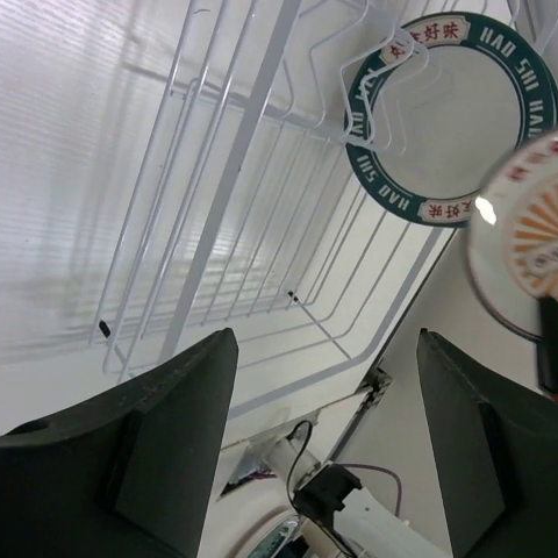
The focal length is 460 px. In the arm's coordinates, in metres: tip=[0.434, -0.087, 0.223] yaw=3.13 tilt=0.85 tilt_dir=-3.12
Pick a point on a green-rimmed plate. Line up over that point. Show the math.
Green-rimmed plate: pixel (440, 116)
Where the gripper would land: (31, 121)
Error right in the picture ≈ 0.287 m
Error up in the picture ≈ -0.088 m
Picture right, in the arm's axes = (cos(yaw), sin(yaw)) = (cos(3.13), sin(3.13)) = (-1.000, 0.012)
Picture up, in the arm's axes = (-sin(yaw), cos(yaw)) = (-0.012, -1.000)
Move = error right * picture right + error up * picture up = 0.287 * (-1.000, 0.012) + (-0.088) * (-0.012, -1.000) = (-0.286, 0.091) m
New position = tip + move = (0.434, -0.087) + (-0.286, 0.091) = (0.148, 0.004) m
Distance to move = sqrt((-0.286)^2 + 0.091^2) = 0.300 m
Lined up already (within 0.02 m)? 0.300 >= 0.02, so no
